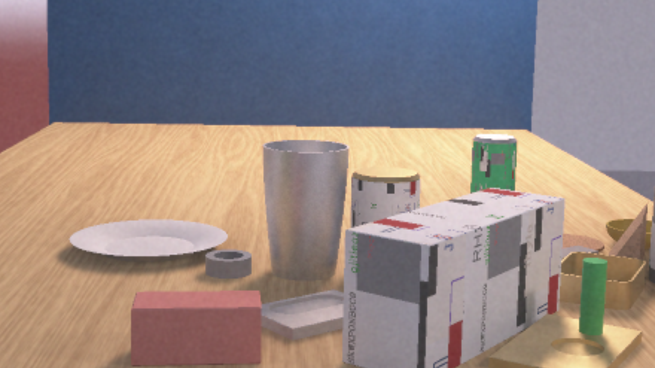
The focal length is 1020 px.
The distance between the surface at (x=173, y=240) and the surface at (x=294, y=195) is 23.2 centimetres.
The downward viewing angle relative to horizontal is 11°.
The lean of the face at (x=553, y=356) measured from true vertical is 86°.
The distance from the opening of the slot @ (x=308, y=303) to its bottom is 0.4 centimetres.
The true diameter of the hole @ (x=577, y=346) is 4.4 centimetres.
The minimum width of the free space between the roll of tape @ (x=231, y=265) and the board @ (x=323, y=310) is 11.7 centimetres.
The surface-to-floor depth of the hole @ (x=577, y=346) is 0.4 centimetres.
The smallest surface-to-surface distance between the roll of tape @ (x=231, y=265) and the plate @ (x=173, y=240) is 2.0 centimetres.
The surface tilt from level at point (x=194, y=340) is 90°.
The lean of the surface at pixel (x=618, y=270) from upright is 0°.
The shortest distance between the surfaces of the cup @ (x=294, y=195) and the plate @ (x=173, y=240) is 7.2 centimetres.
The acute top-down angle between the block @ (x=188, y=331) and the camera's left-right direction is 5°.
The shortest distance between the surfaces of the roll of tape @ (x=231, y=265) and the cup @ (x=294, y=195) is 1.9 centimetres.
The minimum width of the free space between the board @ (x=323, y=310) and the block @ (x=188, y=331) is 2.9 centimetres.
